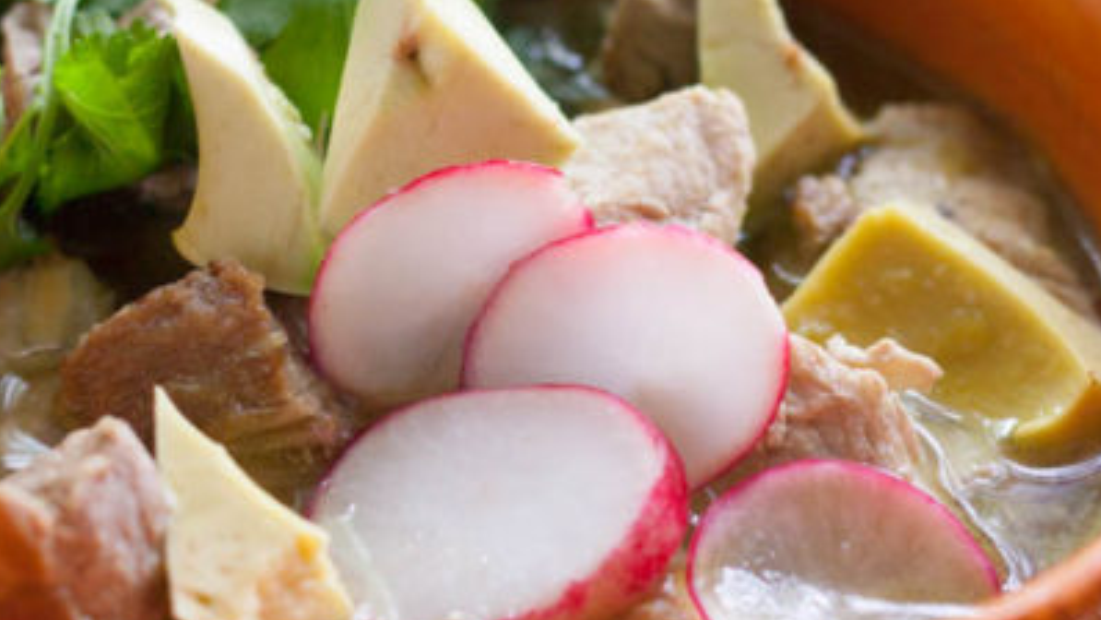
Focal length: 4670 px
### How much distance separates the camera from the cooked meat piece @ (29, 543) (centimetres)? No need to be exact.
38 centimetres

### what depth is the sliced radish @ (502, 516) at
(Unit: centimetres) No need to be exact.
39 centimetres

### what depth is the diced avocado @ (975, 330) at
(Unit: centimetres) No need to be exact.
43 centimetres

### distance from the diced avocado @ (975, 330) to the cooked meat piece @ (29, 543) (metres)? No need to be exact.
0.10 metres

